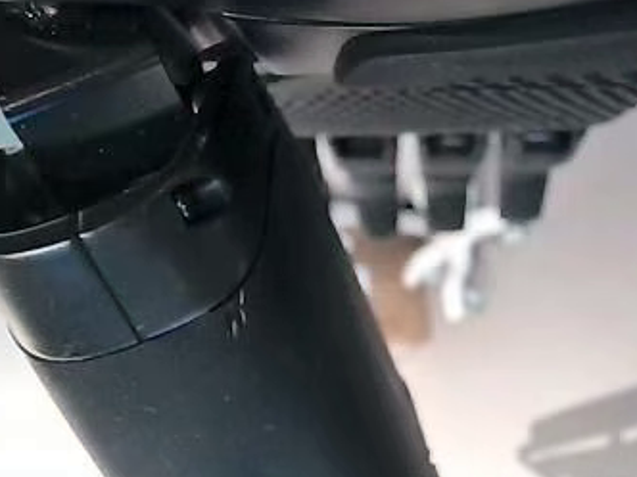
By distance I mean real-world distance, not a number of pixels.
what is distance between point (302, 290) and point (79, 428)
Roughly is fine. Answer in a sentence. -> Between point (302, 290) and point (79, 428), the distance is 3 centimetres.
what depth is point (210, 62) at
Roughly is fine. Answer in a sentence. -> The photo places point (210, 62) at a depth of 7 centimetres.
Find the real distance, not the image one, between point (294, 217) and point (603, 39). Roughly is fine. Answer in a sentence. -> The estimated distance from point (603, 39) to point (294, 217) is 4 centimetres.
what is distance of point (79, 428) to the camera
Roughly is fine. Answer in a sentence. -> The depth of point (79, 428) is 7 centimetres.
Quick one: depth of point (309, 284)? Roughly is fine. Answer in a sentence. -> From where the picture was taken, point (309, 284) is about 7 centimetres away.
camera to point (603, 39) distance pls
Roughly is fine. Answer in a sentence. -> Point (603, 39) is at a depth of 6 centimetres.
How far is point (302, 290) from me, looking through this camera? Roughly is fine. Answer in a sentence. -> The photo places point (302, 290) at a depth of 7 centimetres.
